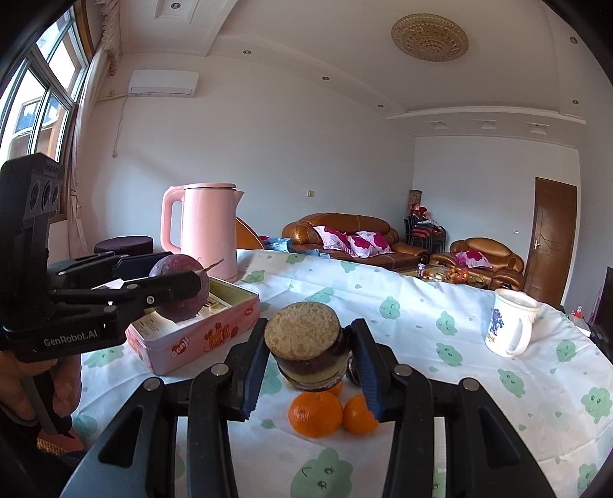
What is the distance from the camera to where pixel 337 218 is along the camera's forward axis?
3177mm

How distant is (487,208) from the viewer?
3160 mm

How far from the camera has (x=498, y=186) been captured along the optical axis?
9.618 feet

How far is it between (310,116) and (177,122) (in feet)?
5.849

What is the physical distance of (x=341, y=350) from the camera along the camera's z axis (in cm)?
10.0

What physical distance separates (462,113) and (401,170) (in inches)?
69.35

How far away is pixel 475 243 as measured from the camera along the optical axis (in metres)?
3.123

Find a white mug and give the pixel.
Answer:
(509, 326)

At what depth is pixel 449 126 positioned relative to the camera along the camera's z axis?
317.0 centimetres

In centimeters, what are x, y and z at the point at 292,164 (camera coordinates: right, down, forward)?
(-22.5, -129.0, 285.9)

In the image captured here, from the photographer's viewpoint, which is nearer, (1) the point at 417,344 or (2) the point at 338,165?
(1) the point at 417,344

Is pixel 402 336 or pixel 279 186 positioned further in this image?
pixel 279 186

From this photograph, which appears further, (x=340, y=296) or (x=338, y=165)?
(x=338, y=165)

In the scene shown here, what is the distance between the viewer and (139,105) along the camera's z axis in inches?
62.38

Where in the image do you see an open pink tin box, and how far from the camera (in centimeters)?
(199, 337), 25.8 centimeters

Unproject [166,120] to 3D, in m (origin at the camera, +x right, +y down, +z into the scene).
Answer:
(-1.544, -1.550, 1.838)

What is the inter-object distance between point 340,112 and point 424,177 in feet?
7.343

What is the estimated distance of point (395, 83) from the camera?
2.443 metres

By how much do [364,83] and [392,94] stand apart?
519 millimetres
